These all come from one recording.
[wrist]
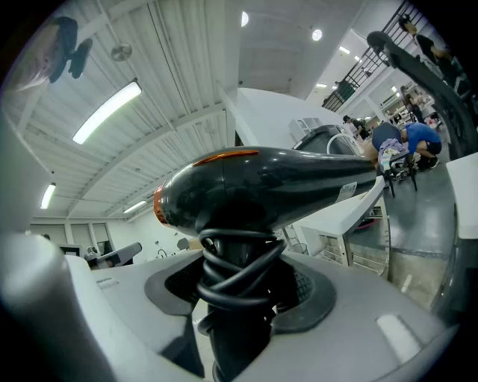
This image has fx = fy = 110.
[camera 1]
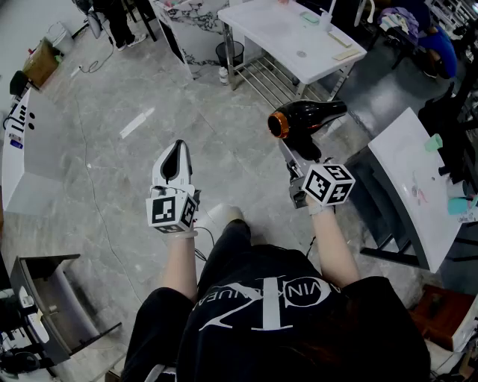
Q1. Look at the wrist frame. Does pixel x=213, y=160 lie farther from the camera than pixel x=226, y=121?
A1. no

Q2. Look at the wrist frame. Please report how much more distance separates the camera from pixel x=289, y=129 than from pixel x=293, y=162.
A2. Around 88.6 inches, I think.

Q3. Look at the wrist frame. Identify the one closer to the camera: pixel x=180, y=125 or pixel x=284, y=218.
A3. Looks like pixel x=284, y=218.

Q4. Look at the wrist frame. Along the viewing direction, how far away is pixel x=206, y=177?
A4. It's roughly 3.1 inches from the lens.

